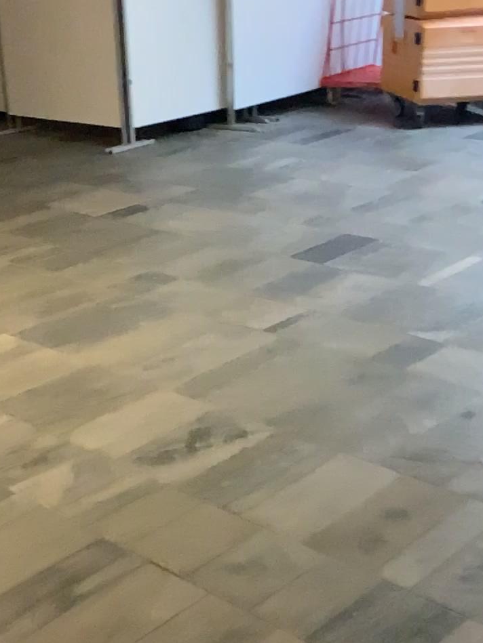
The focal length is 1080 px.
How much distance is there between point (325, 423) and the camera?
10.8 ft

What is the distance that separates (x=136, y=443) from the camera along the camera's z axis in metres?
3.20

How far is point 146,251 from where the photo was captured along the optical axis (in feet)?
16.3

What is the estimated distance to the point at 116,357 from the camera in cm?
383

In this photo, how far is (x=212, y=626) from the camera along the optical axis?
7.75ft

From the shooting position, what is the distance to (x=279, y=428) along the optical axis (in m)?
3.27

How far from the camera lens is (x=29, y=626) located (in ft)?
7.77

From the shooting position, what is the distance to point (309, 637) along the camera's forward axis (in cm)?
232

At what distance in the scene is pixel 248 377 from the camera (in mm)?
3619

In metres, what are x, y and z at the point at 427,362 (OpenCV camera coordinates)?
(0.62, 0.14, 3.70)
